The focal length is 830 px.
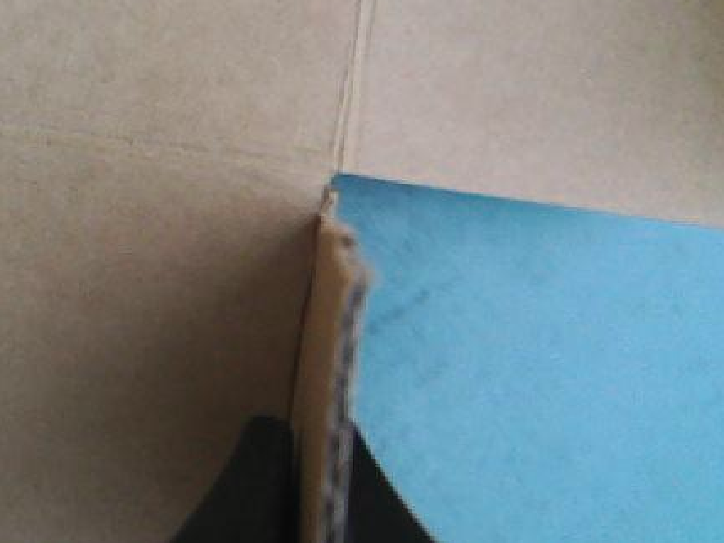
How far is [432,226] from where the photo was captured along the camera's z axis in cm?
20.0

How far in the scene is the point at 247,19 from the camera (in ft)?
0.581

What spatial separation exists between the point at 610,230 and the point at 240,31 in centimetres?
10.2

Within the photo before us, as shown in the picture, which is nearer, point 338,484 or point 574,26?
point 338,484

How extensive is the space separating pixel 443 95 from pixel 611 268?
2.41 inches

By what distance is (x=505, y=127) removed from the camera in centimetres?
20.0

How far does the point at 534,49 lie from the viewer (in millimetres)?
199

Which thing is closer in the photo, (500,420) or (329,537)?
(329,537)

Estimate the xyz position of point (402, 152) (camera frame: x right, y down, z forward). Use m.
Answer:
(0.009, -0.028, 0.194)

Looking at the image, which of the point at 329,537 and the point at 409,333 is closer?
the point at 329,537

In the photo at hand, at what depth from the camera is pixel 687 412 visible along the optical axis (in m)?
0.222

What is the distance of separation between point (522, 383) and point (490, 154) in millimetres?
57

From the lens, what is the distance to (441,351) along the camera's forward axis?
20.5 cm

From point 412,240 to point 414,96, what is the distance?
0.033m

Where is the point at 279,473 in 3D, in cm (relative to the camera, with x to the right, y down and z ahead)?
(-1.0, 2.4, 10.0)

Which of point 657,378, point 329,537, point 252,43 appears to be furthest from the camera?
point 657,378

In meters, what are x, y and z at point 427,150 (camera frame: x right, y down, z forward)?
(0.015, -0.028, 0.196)

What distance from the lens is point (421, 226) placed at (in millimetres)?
200

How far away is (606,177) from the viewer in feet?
0.680

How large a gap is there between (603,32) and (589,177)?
0.112 feet

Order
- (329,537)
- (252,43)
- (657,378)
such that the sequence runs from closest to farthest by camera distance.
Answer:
(329,537) < (252,43) < (657,378)

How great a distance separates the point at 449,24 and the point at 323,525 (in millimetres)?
135

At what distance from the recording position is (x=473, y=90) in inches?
7.75
